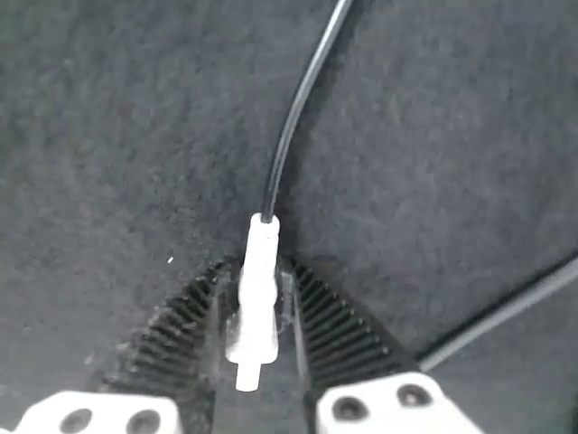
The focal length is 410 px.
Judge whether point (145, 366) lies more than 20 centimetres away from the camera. no
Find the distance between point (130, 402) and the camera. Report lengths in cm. ~7.4 centimetres
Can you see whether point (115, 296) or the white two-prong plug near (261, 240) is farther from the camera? point (115, 296)
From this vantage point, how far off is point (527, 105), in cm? ~9.5 centimetres
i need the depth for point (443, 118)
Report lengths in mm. ~98 millimetres
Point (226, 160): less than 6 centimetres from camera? no
